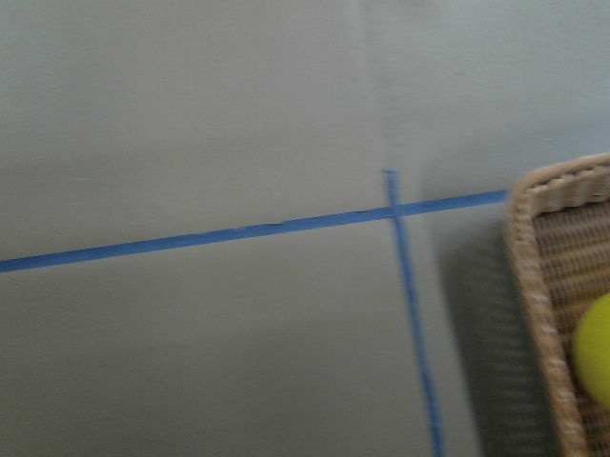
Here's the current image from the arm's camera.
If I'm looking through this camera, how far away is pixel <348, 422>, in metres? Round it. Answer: Pixel <348, 422> sits about 0.37 metres away.
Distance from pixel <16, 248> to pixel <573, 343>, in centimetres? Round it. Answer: Looks like 46 centimetres.
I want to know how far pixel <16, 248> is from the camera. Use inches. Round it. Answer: I'd say 14 inches.
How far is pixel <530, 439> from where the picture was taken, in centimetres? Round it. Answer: It's 36 centimetres away.
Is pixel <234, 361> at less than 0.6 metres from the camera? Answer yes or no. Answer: Yes.
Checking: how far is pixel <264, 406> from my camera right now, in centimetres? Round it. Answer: Around 37 centimetres.
